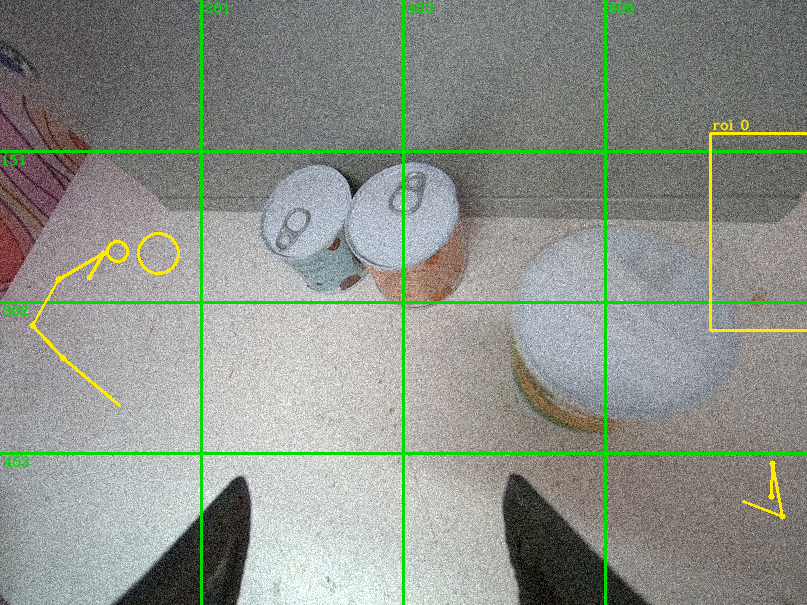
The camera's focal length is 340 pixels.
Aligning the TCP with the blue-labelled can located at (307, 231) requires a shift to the left.
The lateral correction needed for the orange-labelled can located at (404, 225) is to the right.
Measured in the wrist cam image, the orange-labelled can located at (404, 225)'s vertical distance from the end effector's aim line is 3.1 centimetres up.
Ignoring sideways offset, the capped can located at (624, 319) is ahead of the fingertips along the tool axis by 5.2 centimetres.
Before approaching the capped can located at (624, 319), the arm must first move 10.0 centimetres right and 2.2 centimetres up.
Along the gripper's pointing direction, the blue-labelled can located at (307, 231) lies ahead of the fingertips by 17.6 centimetres.
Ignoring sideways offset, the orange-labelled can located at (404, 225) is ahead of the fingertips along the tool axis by 15.0 centimetres.
